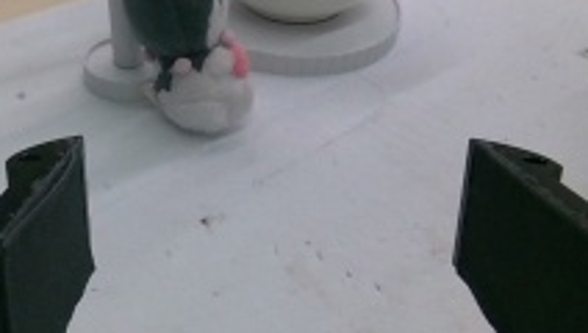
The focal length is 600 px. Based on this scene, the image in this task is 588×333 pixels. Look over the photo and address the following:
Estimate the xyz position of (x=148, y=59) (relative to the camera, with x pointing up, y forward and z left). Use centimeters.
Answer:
(6.9, 37.9, 9.4)

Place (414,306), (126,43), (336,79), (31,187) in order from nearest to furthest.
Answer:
(31,187), (414,306), (126,43), (336,79)

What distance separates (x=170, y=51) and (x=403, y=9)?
0.243m

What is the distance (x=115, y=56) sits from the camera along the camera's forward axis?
0.367 m

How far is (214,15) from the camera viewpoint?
0.313m

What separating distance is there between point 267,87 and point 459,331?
19.2 centimetres

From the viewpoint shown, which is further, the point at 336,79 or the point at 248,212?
the point at 336,79

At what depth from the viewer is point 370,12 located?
18.02 inches

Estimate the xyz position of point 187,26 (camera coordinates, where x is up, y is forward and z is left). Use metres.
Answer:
(0.072, 0.304, 0.055)

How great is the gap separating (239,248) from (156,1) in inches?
5.10

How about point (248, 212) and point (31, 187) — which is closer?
point (31, 187)

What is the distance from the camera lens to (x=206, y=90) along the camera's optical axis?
326mm

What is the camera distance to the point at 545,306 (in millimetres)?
87

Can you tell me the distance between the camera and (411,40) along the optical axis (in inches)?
18.13

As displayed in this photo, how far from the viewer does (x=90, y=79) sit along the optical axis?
0.363 metres

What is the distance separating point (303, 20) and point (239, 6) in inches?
2.03

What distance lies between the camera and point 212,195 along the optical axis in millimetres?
315
